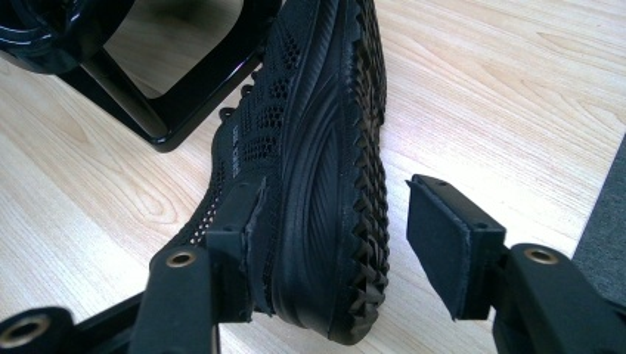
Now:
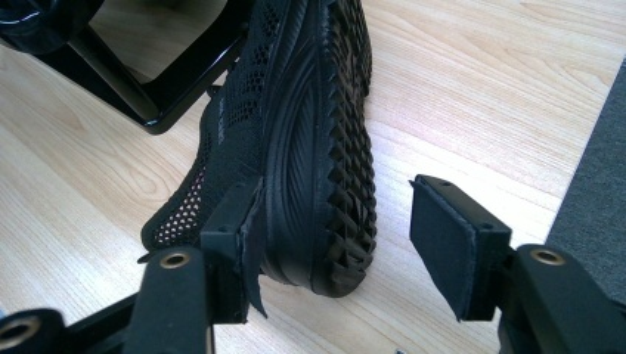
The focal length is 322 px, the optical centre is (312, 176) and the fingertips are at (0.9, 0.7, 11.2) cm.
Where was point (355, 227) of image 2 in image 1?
[373, 274]
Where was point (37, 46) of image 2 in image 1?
[49, 67]
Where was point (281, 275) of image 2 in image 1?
[296, 321]
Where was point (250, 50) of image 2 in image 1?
[268, 81]
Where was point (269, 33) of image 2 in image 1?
[289, 65]
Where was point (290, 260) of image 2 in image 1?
[308, 311]
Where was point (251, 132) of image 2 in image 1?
[270, 171]
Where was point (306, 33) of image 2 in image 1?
[329, 69]
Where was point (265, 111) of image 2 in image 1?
[284, 150]
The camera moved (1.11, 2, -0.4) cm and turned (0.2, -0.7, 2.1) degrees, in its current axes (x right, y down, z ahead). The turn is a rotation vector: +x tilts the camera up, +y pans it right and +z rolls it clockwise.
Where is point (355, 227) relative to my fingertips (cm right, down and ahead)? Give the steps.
Match in image 1: (373, 274)
Lens distortion: small
Corrected for the turn = (373, 274) rotated by (-0.2, 0.7, -2.1) degrees = (381, 273)
Shift in y = 273 - 227 = 46 px
Pixels from centre = 273 - 176 = 97 px
Depth = (focal length · move down - pixels from centre · move ahead) / shift = (322 · 2 - 97 · (-0.4)) / 46 = (644 - (-38.8)) / 46 = 682.8 / 46 = 14.8 cm
Right of the camera = (x - centre x) · depth / focal length = (355 - 312) · 14.8 / 322 = 2.0 cm
Down from the camera = (y - centre y) · depth / focal length = (227 - 176) · 14.8 / 322 = 2.3 cm
Offset = (right, down, depth) - fingertips = (2.0, 2.3, 14.8) - (0.9, 0.7, 11.2) = (1.1, 1.6, 3.6) cm
Is that point where the fingertips would close? no
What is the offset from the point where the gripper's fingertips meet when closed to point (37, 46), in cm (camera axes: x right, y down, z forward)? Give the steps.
Match in image 1: (49, 67)
Lens distortion: small
Corrected for the turn = (49, 67) rotated by (-0.2, 0.7, -2.1) degrees = (52, 79)
Shift in y = 79 - 46 = 33 px
Pixels from centre = 79 - 176 = -97 px
Depth = (focal length · move down - pixels from centre · move ahead) / shift = (322 · 2 - (-97) · (-0.4)) / 33 = (644 - 38.8) / 33 = 605.2 / 33 = 18.3 cm
Right of the camera ≈ -15.8 cm
Down from the camera ≈ -7.5 cm
Offset = (right, down, depth) - fingertips = (-15.8, -7.5, 18.3) - (0.9, 0.7, 11.2) = (-16.7, -8.2, 7.1) cm
Is that point where the fingertips would close? no
